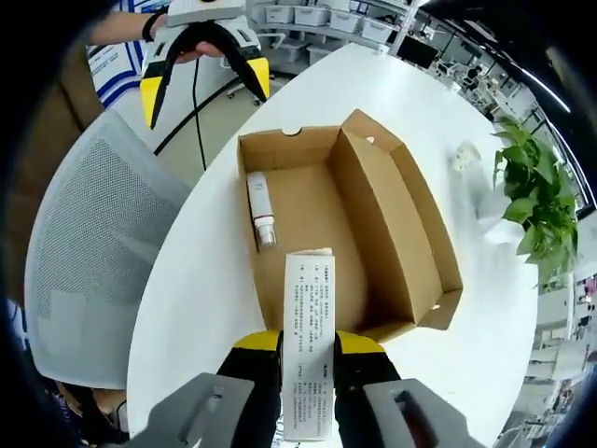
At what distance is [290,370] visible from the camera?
0.274ft

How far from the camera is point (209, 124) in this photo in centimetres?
133.5

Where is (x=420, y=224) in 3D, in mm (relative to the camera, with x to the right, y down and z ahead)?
(190, -28, 298)

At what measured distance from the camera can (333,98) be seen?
0.43 meters

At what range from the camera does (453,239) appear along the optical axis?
336 millimetres

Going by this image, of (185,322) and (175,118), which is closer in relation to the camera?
(185,322)

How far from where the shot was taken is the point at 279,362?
0.271 ft

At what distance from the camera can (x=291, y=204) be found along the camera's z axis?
0.30 m

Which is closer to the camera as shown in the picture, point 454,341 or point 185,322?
point 185,322

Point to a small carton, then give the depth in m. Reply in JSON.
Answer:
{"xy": [309, 336], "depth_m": 0.091}

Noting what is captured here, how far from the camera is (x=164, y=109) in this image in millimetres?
990

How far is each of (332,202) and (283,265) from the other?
12.9 cm

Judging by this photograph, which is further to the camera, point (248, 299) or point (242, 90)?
point (242, 90)

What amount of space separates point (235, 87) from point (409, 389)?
86.89 inches

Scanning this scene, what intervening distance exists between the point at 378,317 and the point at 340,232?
0.452ft

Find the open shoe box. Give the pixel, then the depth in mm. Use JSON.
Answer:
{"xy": [347, 233], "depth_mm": 299}

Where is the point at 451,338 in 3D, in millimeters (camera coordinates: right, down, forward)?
(269, 184, 268)

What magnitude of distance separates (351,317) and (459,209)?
36.7 cm

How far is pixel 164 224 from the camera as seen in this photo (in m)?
0.31

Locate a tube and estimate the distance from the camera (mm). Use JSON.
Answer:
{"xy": [259, 209], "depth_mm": 261}
